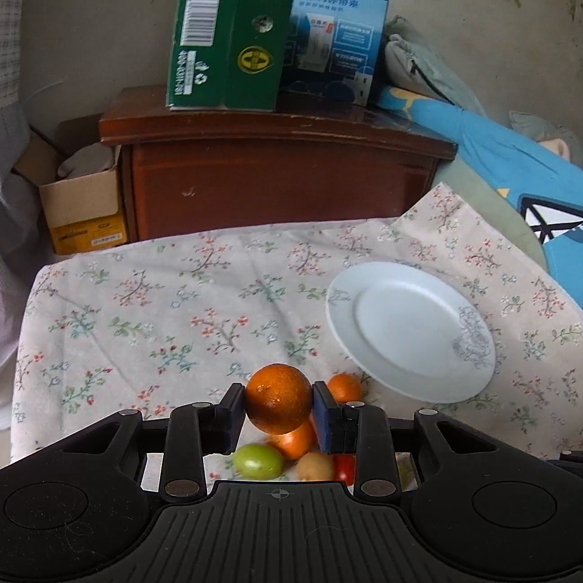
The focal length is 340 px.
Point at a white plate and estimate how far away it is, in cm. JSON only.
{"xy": [401, 322], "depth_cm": 35.1}
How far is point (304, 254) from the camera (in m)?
0.411
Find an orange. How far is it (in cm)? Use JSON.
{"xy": [279, 393], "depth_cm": 13.7}
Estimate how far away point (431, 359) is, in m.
0.317
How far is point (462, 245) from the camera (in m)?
0.445
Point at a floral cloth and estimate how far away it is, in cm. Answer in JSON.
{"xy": [151, 326], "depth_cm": 30.5}
